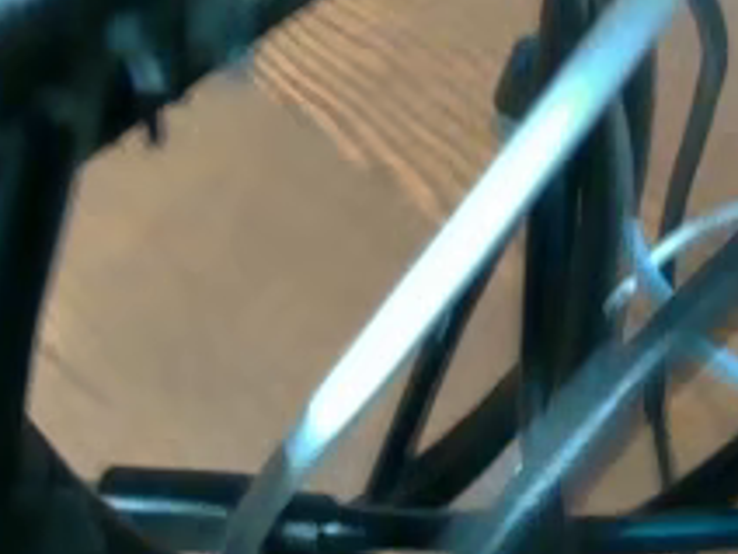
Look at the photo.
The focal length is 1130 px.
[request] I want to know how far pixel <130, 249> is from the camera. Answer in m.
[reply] around 0.632 metres
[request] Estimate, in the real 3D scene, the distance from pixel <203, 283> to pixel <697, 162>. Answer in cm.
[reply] around 25.7 centimetres
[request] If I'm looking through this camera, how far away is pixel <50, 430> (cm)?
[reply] around 59.6 centimetres
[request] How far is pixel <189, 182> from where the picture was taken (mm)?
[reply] around 638 millimetres
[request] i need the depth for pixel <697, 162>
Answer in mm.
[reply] around 533 millimetres
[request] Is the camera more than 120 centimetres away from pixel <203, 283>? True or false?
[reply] false
